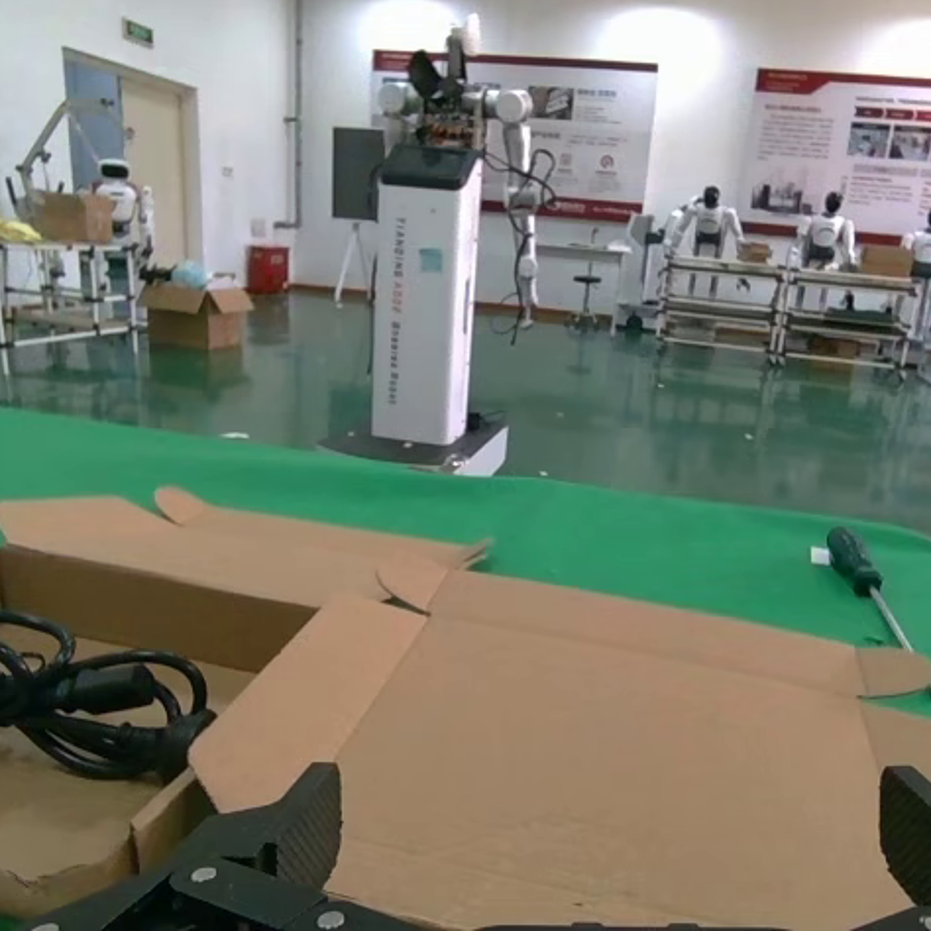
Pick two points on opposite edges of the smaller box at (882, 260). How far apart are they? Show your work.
Real size: about 38.9 cm
Edges: (861, 258), (911, 264)
Size in the image = sqrt((911 - 861)^2 + (264 - 258)^2) = 50 px
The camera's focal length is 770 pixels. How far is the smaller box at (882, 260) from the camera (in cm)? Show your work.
Depth = focal length * real size / size in the image = 770 * 38.9 / 50 = 599.1 cm
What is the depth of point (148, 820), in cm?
27.3
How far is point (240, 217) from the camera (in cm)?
660.4
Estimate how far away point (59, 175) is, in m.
5.205
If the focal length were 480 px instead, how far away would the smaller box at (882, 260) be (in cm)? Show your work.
Depth = focal length * real size / size in the image = 480 * 38.9 / 50 = 373.4 cm
